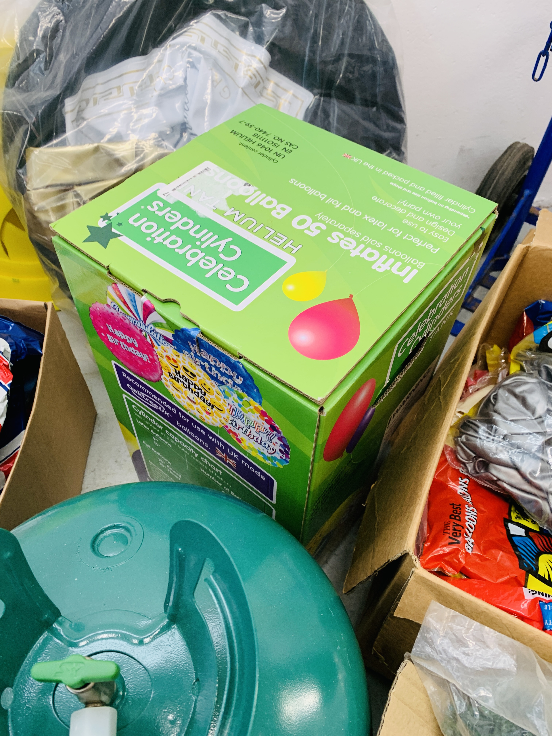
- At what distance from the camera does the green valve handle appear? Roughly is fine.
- approx. 0.42 m
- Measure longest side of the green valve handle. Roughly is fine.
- approx. 0.05 m
